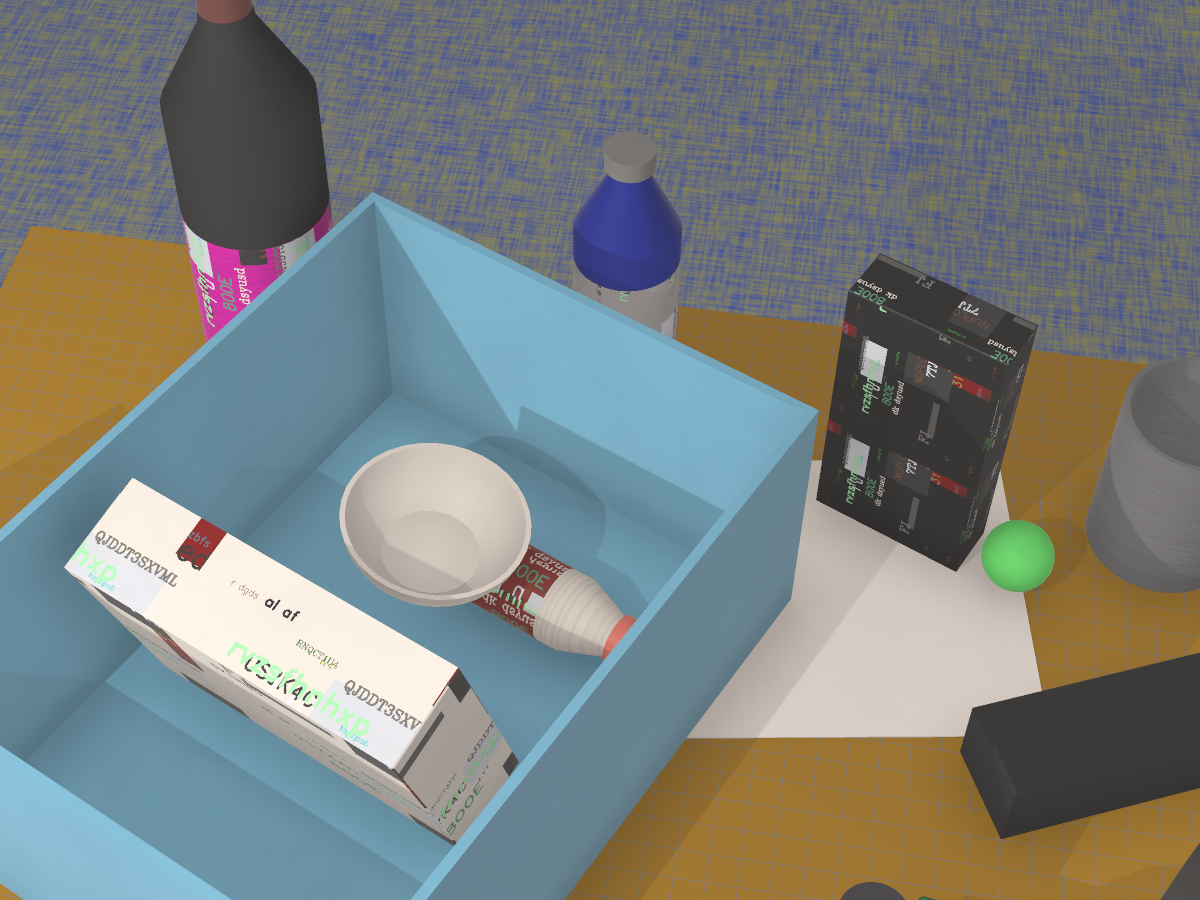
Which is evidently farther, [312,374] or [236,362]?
[312,374]

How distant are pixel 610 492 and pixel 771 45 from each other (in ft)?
5.444

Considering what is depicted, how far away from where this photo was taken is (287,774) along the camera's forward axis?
111.2 centimetres

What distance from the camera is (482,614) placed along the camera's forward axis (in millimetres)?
1184

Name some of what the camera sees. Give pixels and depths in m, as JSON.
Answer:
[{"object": "bowl", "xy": [434, 524], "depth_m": 1.160}, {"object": "box", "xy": [297, 660], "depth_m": 0.979}]

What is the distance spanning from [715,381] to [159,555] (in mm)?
310

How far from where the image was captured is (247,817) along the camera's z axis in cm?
109.4

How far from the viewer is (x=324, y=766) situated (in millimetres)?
1115

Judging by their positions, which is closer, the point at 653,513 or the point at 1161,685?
the point at 1161,685

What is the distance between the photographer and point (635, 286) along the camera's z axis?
3.899ft

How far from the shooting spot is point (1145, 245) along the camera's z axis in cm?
251.6

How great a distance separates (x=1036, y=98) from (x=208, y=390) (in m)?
1.835

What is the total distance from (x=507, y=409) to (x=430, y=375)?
0.060m

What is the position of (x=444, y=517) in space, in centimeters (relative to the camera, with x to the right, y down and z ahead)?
(-9.0, 3.9, 116.4)

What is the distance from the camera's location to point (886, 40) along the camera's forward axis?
9.096 feet

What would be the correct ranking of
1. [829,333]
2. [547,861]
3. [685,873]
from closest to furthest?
[547,861] < [685,873] < [829,333]

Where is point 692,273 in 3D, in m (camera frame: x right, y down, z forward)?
(0.114, -0.217, 2.472)

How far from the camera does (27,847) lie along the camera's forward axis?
0.992 m
